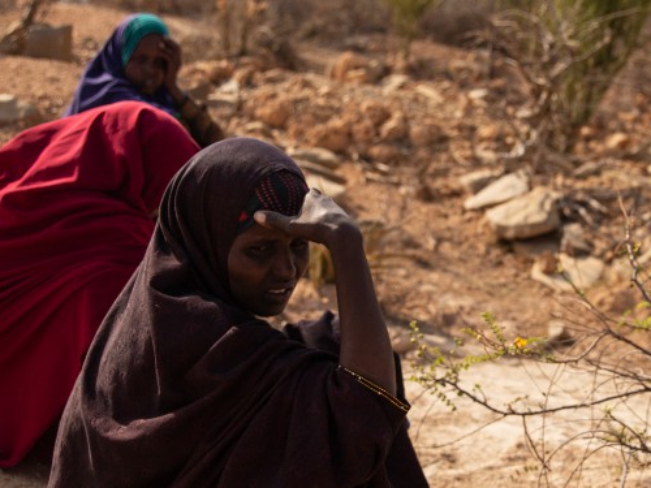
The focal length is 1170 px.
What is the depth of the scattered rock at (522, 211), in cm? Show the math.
Edge pixels: (485, 219), (560, 198)
True size ≈ 38.2 cm
Size in pixels = √((560 - 485)² + (219 - 198)²) = 78 px
Distance from the camera = focal length · true size / size in pixels = 1170 · 38.2 / 78 = 573.0 cm
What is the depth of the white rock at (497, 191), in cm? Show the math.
Edge pixels: (462, 204), (530, 179)
True size ≈ 37.6 cm
Size in pixels = √((530 - 462)² + (204 - 179)²) = 72 px
Distance from the camera = focal length · true size / size in pixels = 1170 · 37.6 / 72 = 611.0 cm
